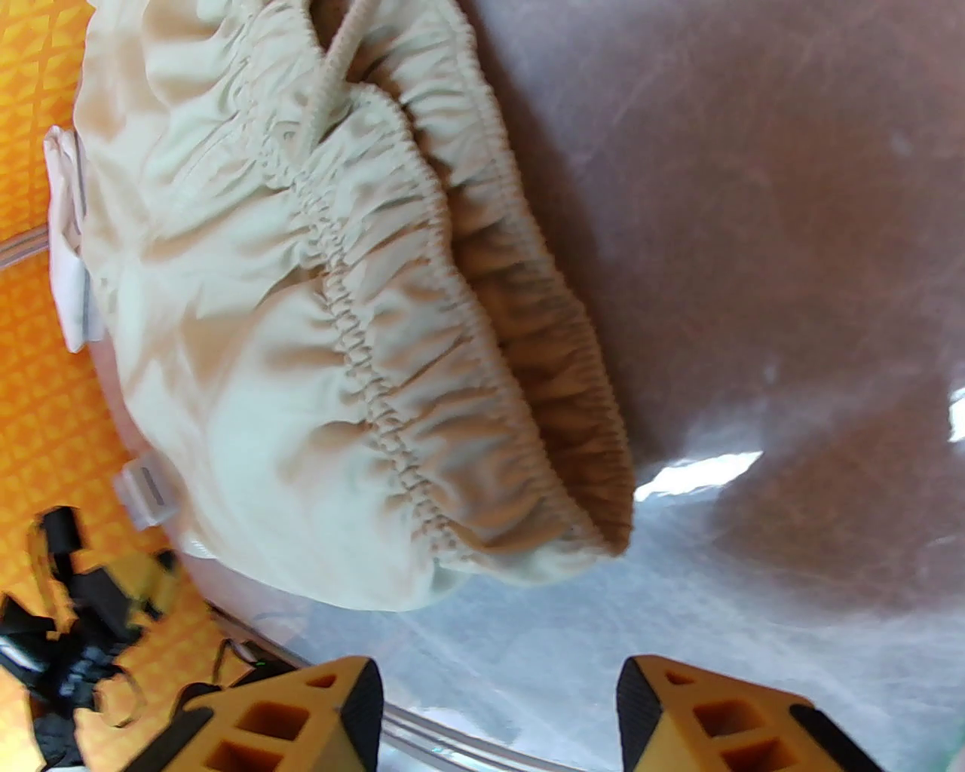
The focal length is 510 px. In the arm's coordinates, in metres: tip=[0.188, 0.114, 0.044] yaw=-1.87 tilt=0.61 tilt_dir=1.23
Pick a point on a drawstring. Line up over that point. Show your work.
Drawstring: at (356, 22)
Where the gripper would land: (594, 549)
Error right in the picture ≈ -0.052 m
Error up in the picture ≈ 0.124 m
Picture right, in the arm's axes = (cos(yaw), sin(yaw)) = (cos(-1.87), sin(-1.87)) = (-0.295, -0.956)
Picture up, in the arm's axes = (-sin(yaw), cos(yaw)) = (0.956, -0.295)
Move = error right · picture right + error up · picture up = -0.052 · (-0.295, -0.956) + 0.124 · (0.956, -0.295) = (0.134, 0.013) m
Goal = tip + move = (0.188, 0.114) + (0.134, 0.013) = (0.322, 0.127) m
Distance to move = √(0.134² + 0.013²) = 0.135 m
Lined up already (within 0.02 m)? 0.135 ≥ 0.02, so no
